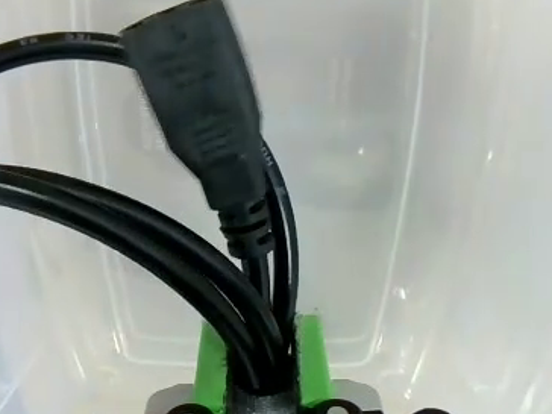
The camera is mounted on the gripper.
Input: Does the camera see the spot at pixel (143, 304) from a shorter distance than the bin located at (539, 141)?
Output: no
Input: Is the spot at pixel (291, 3) more than 10 centimeters from where the picture was taken?
Output: yes
Input: How far into the scene is the spot at pixel (240, 288), counting from the camera? Round it.
Output: 12 centimeters
Input: Could you check which is nearer to the camera, the spot at pixel (398, 307) or the spot at pixel (38, 270)?
Output: the spot at pixel (38, 270)
